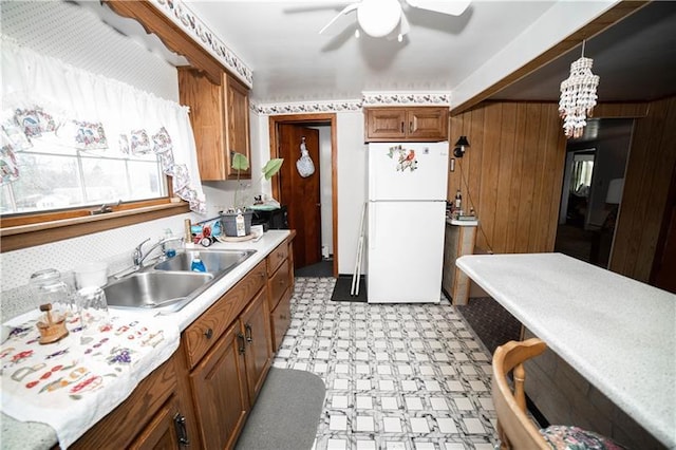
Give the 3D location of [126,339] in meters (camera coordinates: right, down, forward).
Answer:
(-0.62, 0.34, 0.75)

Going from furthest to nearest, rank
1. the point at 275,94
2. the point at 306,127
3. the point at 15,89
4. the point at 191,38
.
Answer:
the point at 306,127, the point at 275,94, the point at 191,38, the point at 15,89

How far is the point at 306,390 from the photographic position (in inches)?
66.3

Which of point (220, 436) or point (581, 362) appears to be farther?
point (220, 436)

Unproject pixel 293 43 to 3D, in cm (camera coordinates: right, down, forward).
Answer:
(-30, -123, 172)

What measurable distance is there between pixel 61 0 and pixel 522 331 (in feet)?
9.28

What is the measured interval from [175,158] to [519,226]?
3.60 meters

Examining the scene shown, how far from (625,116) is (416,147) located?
8.66 feet

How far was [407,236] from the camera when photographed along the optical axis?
260 cm

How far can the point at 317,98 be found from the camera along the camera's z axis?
3.01 metres

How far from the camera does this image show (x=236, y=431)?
1.25 metres

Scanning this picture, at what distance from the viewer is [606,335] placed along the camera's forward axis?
0.80 metres

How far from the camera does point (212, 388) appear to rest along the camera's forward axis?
1.06 meters

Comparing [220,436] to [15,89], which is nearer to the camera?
[15,89]

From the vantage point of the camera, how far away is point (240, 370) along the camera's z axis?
132 centimetres

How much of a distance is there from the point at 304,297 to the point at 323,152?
2308 millimetres

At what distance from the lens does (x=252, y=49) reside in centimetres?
181

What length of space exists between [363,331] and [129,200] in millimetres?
2001

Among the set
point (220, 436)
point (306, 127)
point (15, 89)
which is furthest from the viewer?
point (306, 127)

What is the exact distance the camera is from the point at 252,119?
9.94 ft

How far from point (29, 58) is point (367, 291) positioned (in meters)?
2.92

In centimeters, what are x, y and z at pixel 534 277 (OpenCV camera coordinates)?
(96, 25, 124)

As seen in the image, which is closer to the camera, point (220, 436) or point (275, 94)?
point (220, 436)
